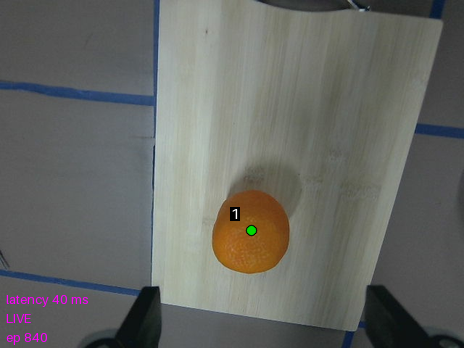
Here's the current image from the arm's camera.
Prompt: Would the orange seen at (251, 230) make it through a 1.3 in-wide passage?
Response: No.

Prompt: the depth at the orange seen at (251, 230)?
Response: 10 in.

